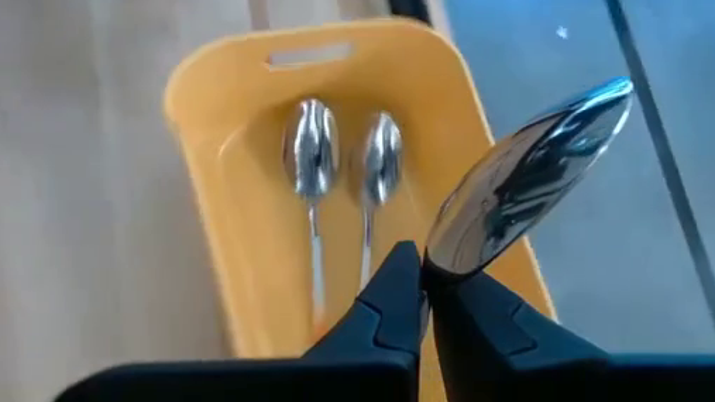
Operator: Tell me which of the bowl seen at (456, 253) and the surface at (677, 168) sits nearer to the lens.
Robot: The bowl seen at (456, 253).
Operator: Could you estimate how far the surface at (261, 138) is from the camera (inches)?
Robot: 10.5 inches.
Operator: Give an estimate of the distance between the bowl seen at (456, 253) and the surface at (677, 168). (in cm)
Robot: 180.8 centimetres.
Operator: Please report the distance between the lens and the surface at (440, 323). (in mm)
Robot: 86 millimetres.
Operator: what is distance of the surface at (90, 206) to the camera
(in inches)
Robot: 9.7 inches.
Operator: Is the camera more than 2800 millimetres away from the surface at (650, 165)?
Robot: No.
